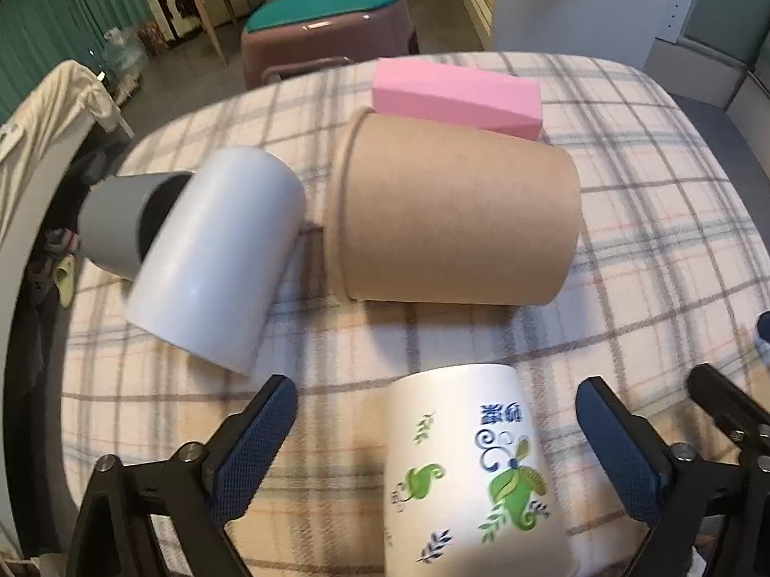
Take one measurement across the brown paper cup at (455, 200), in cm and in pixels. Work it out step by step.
Actual size: about 7.1 cm
Edge pixels: (437, 303), (469, 127)
Apparent size = sqrt((469 - 437)^2 + (303 - 127)^2) = 179 px
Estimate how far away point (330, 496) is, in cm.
13.7
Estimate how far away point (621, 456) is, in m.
0.074
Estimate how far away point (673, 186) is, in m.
0.209
